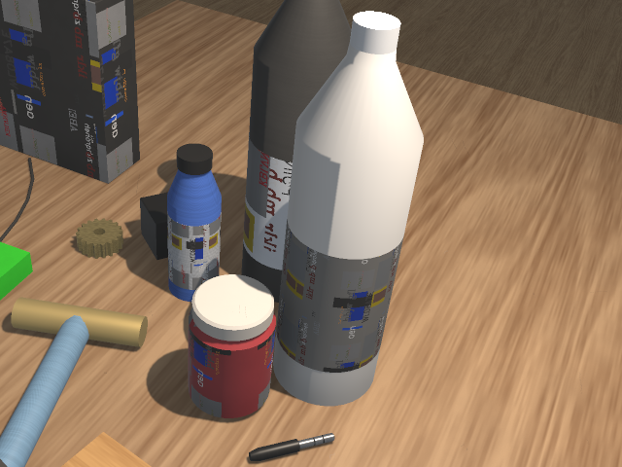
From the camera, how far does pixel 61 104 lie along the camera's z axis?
81.9cm

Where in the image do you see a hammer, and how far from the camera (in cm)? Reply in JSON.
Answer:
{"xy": [58, 363], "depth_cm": 60.8}

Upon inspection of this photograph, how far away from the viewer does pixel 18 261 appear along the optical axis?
70.2 cm

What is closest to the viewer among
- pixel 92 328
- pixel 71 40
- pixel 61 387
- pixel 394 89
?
pixel 394 89

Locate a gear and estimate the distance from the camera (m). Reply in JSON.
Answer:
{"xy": [99, 238], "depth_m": 0.750}

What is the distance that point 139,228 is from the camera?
2.612ft

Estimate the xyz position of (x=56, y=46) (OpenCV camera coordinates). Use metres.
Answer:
(-0.257, -0.189, 0.779)

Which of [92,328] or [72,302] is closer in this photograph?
[92,328]

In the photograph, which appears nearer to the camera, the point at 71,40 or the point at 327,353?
the point at 327,353

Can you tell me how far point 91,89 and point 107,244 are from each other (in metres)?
0.166

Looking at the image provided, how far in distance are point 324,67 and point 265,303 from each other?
18.4 cm

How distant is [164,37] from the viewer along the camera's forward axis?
1.181 meters

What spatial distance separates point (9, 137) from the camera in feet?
2.892

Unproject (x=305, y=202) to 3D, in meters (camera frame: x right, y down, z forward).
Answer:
(-0.004, -0.021, 0.528)

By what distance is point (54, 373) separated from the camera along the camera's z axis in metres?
0.600

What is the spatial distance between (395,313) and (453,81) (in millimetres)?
540

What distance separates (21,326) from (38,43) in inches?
12.02

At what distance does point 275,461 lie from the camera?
58.3 centimetres

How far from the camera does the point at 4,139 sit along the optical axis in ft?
2.909
